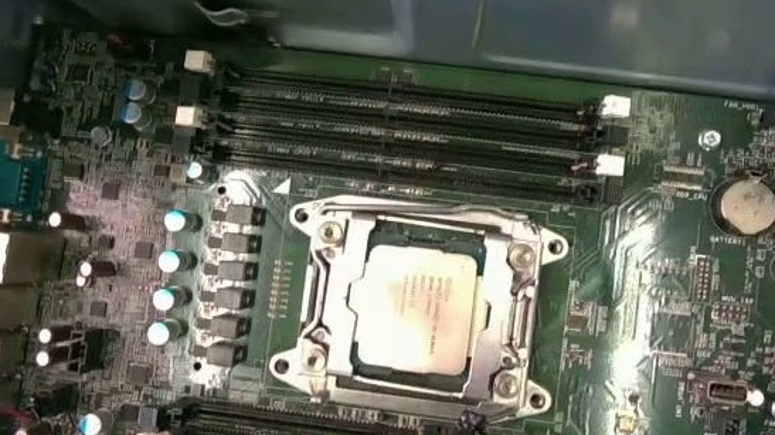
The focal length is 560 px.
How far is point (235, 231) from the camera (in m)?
0.21
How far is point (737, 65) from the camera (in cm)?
18.6
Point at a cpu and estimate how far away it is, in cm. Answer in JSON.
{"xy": [411, 308], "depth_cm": 20.2}
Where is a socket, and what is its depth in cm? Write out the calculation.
Location: (523, 349)
Edges: (406, 412), (427, 205)
Size in pixels = sqrt((427 - 406)^2 + (412 - 205)^2) = 208 px
True size: about 7.7 cm
Depth = focal length * true size / size in pixels = 560 * 7.7 / 208 = 20.7 cm
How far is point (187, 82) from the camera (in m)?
0.20
